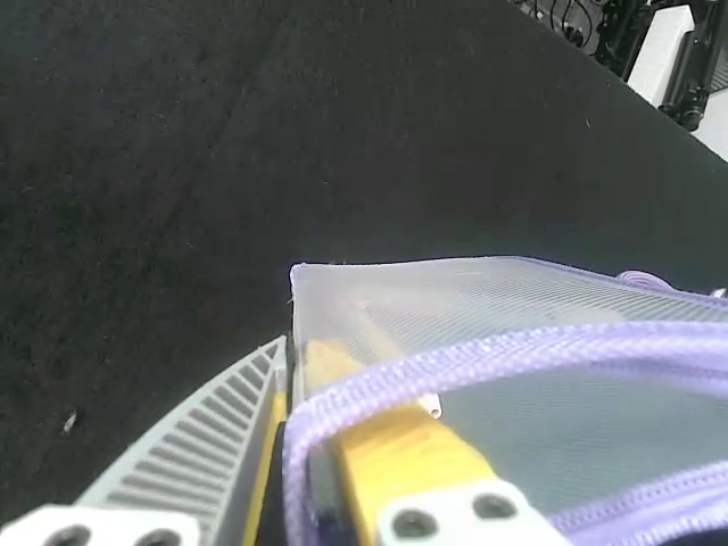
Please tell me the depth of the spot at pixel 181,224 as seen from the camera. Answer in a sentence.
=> It's about 240 millimetres away.
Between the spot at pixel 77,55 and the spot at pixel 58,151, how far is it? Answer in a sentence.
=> I get 44 millimetres.
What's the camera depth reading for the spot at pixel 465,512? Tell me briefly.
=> About 74 millimetres from the camera.
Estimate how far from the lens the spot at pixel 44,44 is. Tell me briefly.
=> About 226 millimetres.
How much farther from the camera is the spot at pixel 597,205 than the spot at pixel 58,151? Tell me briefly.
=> 45 millimetres behind.
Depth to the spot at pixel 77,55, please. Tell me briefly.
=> 229 millimetres or so.
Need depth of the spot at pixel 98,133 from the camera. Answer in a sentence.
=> I'd say 232 millimetres.
